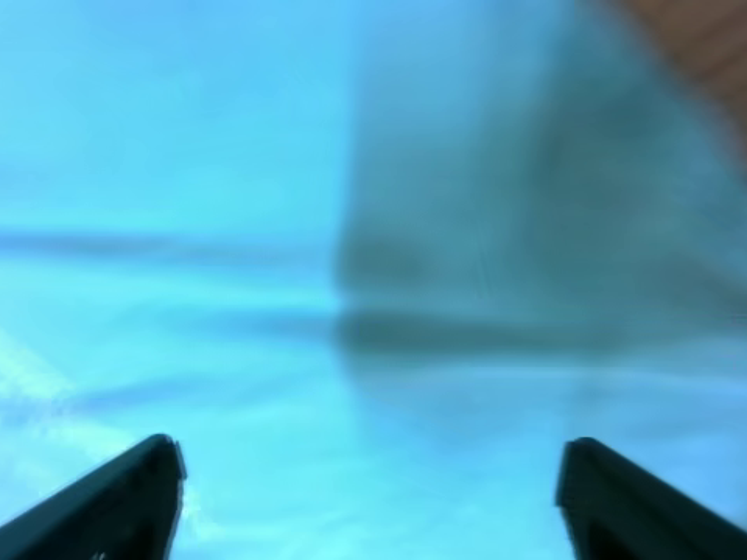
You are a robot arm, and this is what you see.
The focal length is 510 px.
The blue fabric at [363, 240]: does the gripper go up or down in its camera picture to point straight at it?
Camera frame says up.

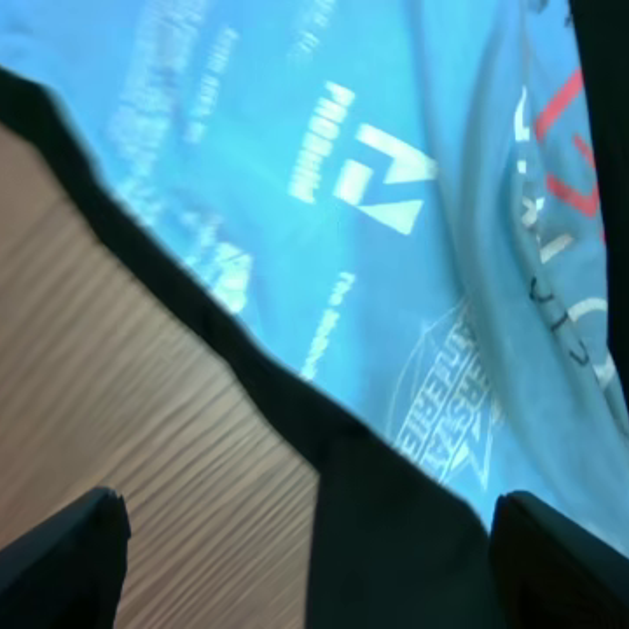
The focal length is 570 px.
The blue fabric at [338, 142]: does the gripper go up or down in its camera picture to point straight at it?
Camera frame says up.

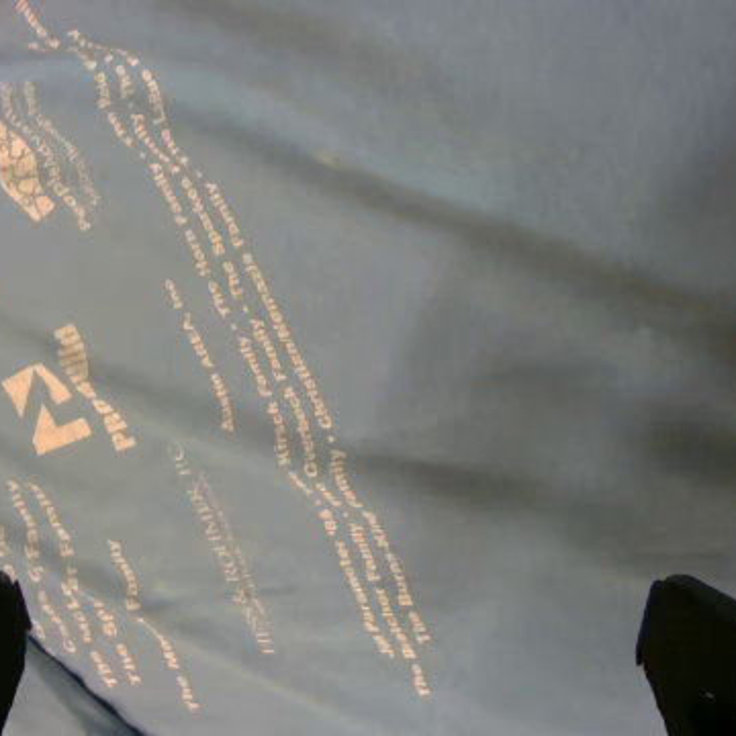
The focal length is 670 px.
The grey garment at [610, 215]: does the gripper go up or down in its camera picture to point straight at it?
Camera frame says up.

